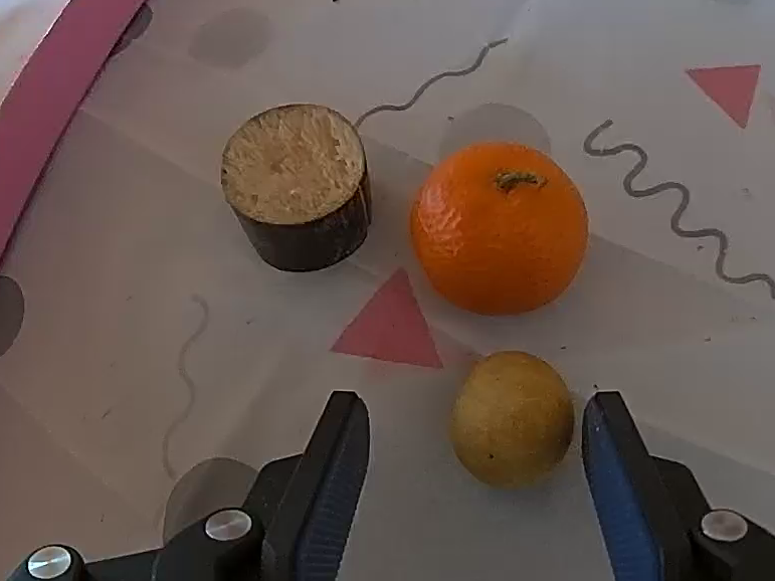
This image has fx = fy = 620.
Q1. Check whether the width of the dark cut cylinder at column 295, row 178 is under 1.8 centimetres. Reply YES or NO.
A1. NO.

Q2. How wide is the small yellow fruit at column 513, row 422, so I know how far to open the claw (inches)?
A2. 1.0 inches.

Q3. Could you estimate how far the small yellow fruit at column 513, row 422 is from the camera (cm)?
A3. 11.8 centimetres.

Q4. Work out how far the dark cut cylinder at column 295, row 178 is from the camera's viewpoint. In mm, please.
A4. 139 millimetres.

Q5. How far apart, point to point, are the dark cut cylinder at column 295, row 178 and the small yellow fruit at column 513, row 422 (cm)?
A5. 7.4 centimetres.

